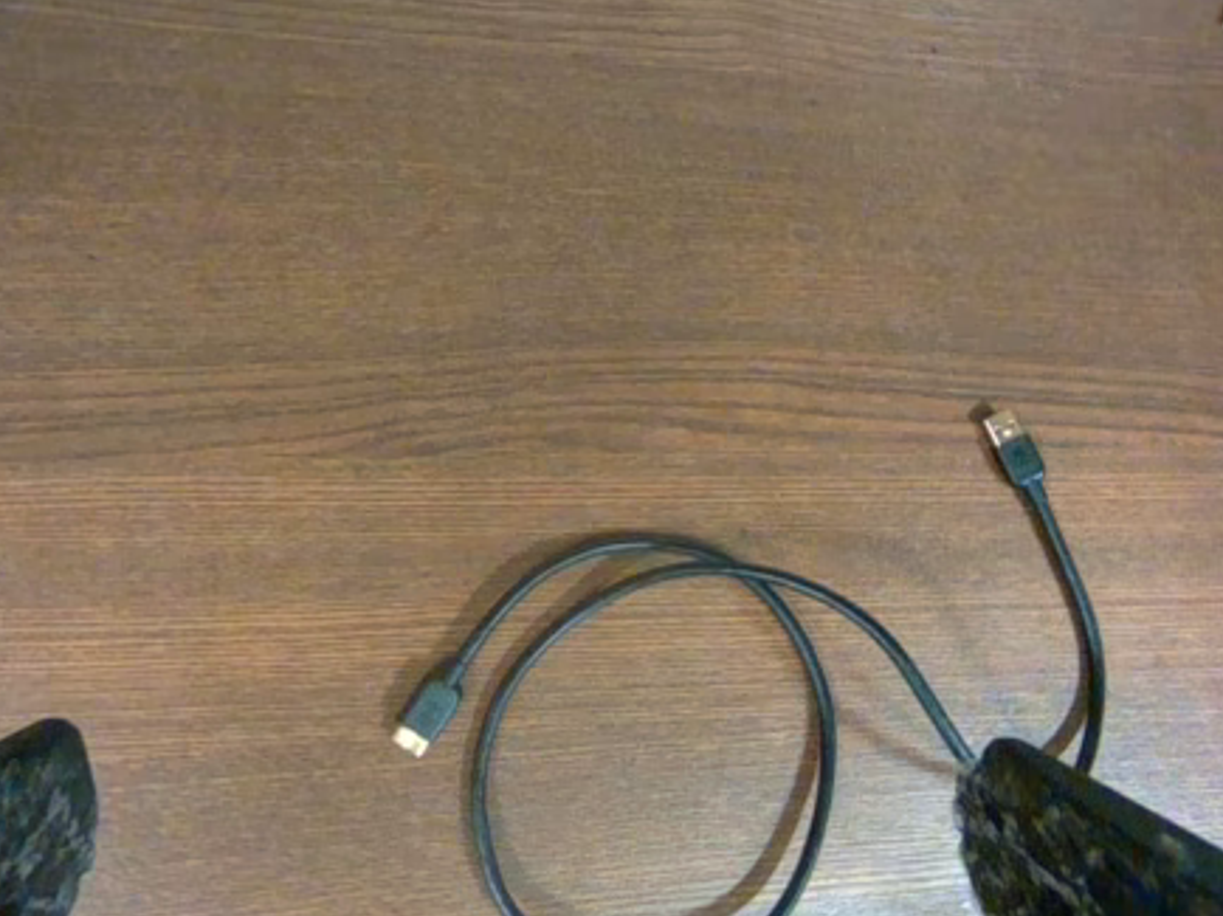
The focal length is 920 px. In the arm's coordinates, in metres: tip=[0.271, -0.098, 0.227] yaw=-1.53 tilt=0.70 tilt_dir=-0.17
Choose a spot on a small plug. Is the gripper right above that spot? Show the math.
Small plug: pixel (429, 708)
Going straight down, the gripper lands at: (427, 699)
Offset right in the picture: about 0.002 m
Offset up in the picture: about -0.003 m
Picture right, in the arm's axes = (cos(yaw), sin(yaw)) = (cos(-1.53), sin(-1.53)) = (0.041, -0.999)
Picture up, in the arm's axes = (-sin(yaw), cos(yaw)) = (0.999, 0.041)
Move = offset right * picture right + offset up * picture up = 0.002 * (0.041, -0.999) + (-0.003) * (0.999, 0.041) = (-0.003, -0.002) m
Goal = tip + move = (0.271, -0.098) + (-0.003, -0.002) = (0.268, -0.100) m
Length of the move = sqrt((-0.003)^2 + (-0.002)^2) = 0.004 m
Lined up (within 0.02 m)? 0.004 < 0.02, so yes
